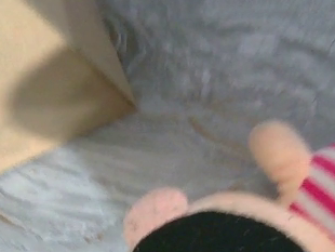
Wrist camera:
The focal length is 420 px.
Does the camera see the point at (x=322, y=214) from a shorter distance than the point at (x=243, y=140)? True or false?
True.
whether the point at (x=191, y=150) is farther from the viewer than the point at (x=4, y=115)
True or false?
True.
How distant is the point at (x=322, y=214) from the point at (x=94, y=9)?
177 mm.
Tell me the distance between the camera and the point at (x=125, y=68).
273 mm.
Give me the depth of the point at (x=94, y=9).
260 mm.
